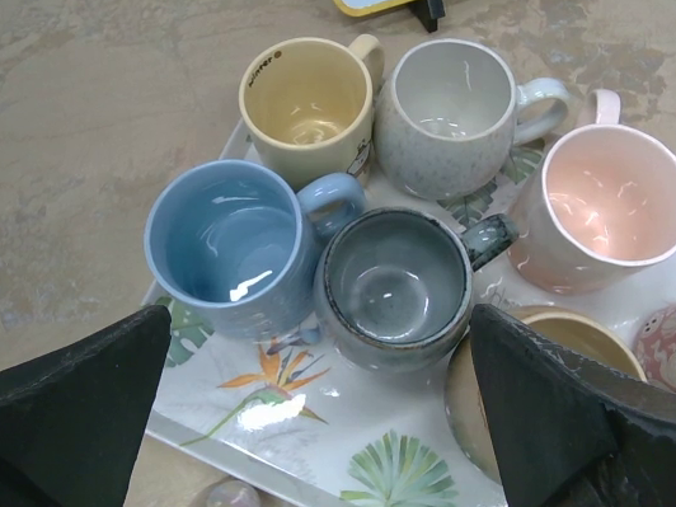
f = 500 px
Query: Which side of centre, left or right, is the only one the blue cup is absent from?
Result: right
Query: To place a caption next to the blue cup inside the gap between the blue cup and the gripper, should it sit to the right or left of the blue cup?
Result: right
